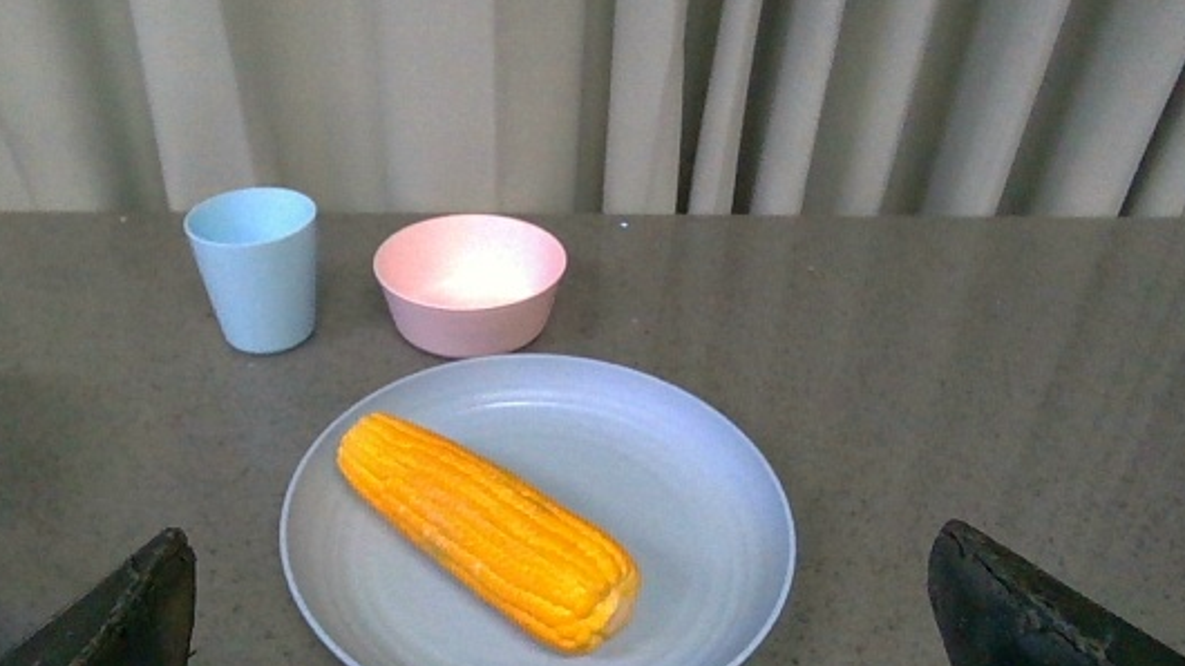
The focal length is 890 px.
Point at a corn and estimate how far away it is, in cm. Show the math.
Position in the image: (542, 564)
Endpoints: (451, 573), (520, 482)
Size in pixels = √((520 - 451)² + (573 - 482)²) = 114 px
Real size ≈ 4.8 cm
Distance = focal length · real size / size in pixels = 890 · 4.8 / 114 = 37.5 cm
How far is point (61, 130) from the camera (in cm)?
70.6
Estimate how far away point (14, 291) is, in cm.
63.2
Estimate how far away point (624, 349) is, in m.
0.563
